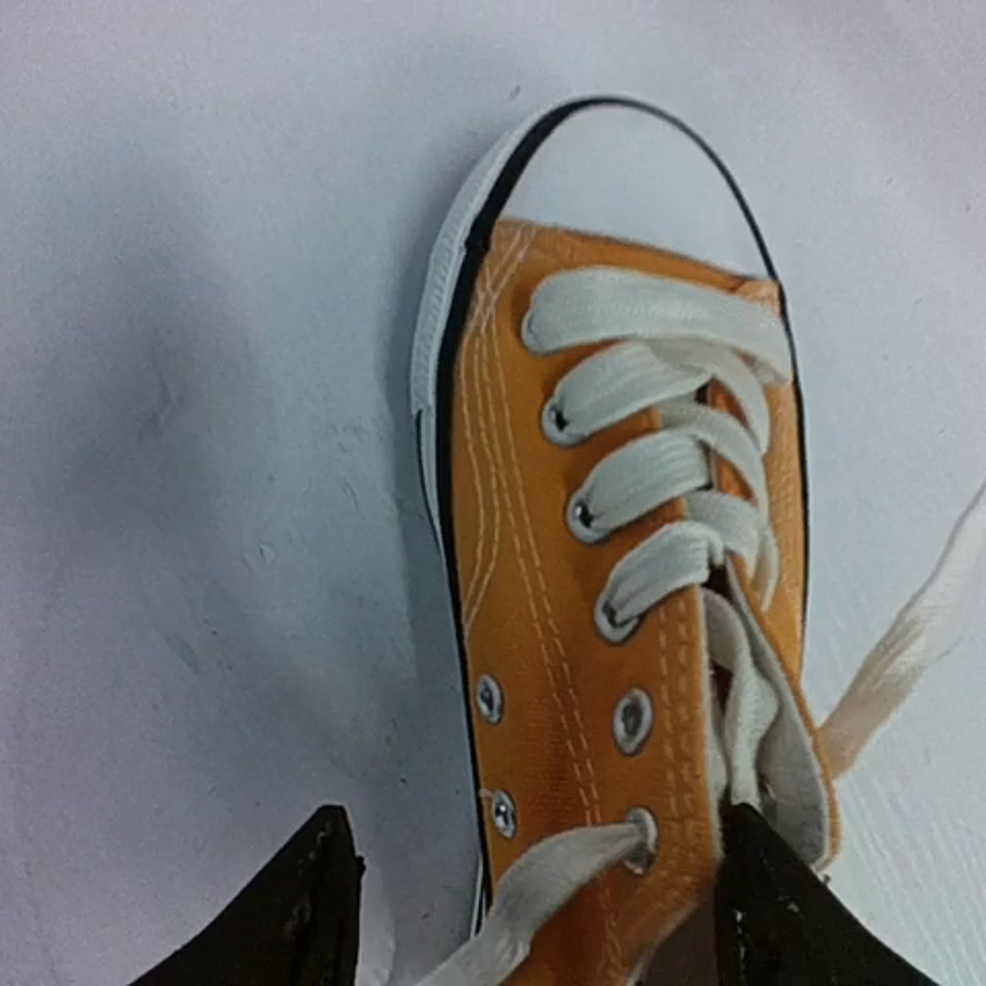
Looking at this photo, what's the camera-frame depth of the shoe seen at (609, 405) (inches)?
approximately 4.4 inches
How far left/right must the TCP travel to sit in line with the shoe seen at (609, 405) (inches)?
right by 0.4 inches
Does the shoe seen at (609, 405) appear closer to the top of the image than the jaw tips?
yes
